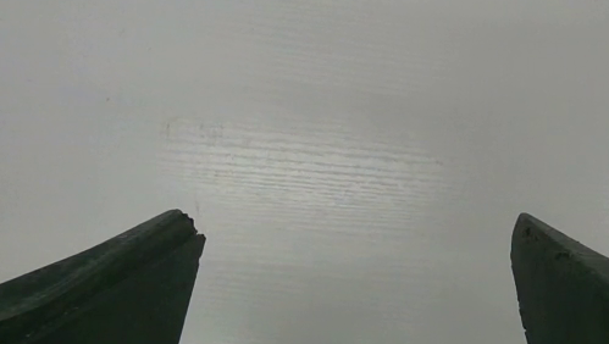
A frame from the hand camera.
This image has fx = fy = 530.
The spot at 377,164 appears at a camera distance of 309 mm.
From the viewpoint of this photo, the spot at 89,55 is 325 mm away.
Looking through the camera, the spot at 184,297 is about 145 mm away.
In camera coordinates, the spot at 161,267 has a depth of 130 mm.
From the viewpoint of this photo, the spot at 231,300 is 304 mm away.
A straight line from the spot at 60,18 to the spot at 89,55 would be 29 mm long.
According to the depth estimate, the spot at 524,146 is 306 mm from the camera.
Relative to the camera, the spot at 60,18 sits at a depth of 329 mm.
